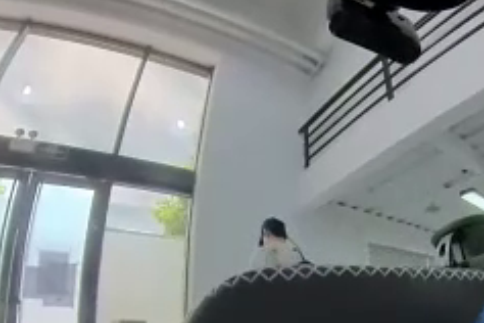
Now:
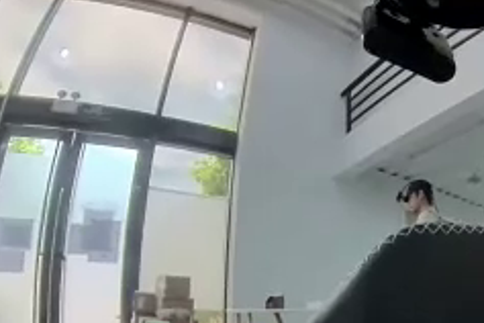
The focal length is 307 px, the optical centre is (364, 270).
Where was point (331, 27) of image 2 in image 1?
[288, 65]
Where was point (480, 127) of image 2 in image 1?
[436, 157]
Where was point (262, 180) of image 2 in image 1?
[220, 220]
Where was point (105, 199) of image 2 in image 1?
[61, 240]
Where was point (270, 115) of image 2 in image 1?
[228, 153]
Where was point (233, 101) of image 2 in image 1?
[193, 139]
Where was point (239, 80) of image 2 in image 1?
[198, 119]
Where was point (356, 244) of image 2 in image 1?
hidden
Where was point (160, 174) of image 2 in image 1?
[117, 215]
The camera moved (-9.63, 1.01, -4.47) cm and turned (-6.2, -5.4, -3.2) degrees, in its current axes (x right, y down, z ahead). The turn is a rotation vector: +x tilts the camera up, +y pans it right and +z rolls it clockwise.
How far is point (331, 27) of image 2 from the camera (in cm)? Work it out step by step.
In image 1: (288, 65)
Lens distortion: too large to triangulate
Estimated depth ≈ 377.9 cm
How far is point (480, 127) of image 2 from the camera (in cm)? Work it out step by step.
In image 1: (436, 157)
Lens distortion: too large to triangulate
Estimated depth ≈ 299.7 cm
